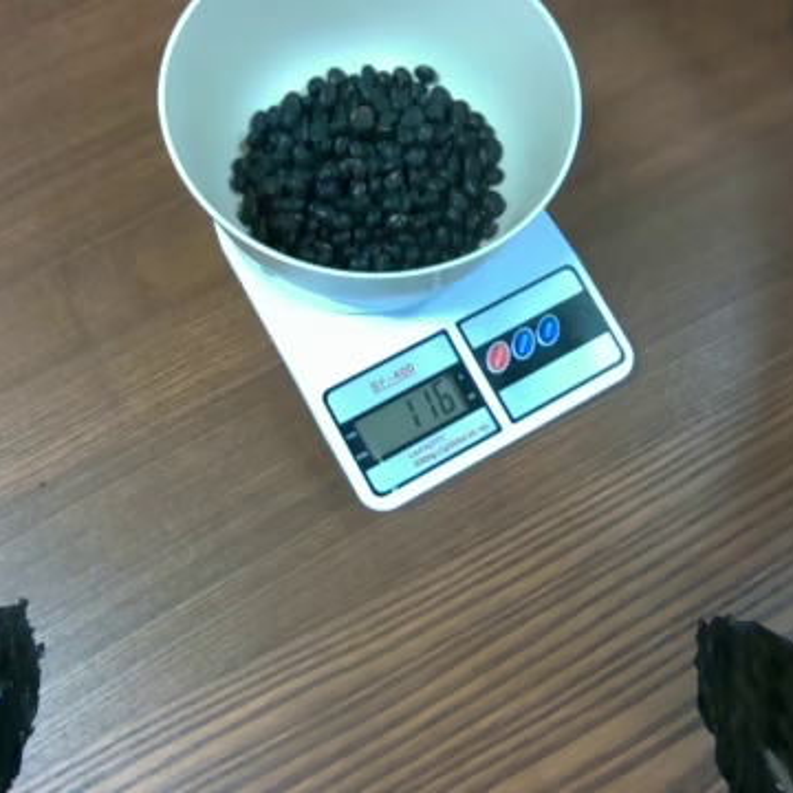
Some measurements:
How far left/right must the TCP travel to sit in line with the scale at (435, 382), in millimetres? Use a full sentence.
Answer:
To line the gripper up with the scale at (435, 382), it needs to move 23mm right.
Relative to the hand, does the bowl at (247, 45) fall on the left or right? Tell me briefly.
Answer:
The bowl at (247, 45) lies to the gripper's left.
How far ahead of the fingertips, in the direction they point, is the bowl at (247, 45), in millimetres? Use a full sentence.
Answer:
Along the gripper's pointing direction, the bowl at (247, 45) lies ahead of the fingertips by 285mm.
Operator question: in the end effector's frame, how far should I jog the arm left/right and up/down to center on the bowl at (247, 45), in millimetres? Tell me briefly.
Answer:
It's 62mm left and 74mm up in the gripper's frame.
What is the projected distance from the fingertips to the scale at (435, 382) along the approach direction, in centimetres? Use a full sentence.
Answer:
The gripper's remaining advance to be level with the scale at (435, 382) is 23.4cm.
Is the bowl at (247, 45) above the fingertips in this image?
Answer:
Yes.
